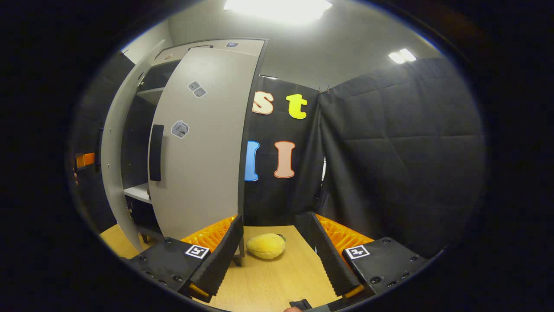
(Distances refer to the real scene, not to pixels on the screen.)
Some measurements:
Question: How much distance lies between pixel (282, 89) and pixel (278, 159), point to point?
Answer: around 68.5 cm

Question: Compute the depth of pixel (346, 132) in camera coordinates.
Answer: around 84.3 cm

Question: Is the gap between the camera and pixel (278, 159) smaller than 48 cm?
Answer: no

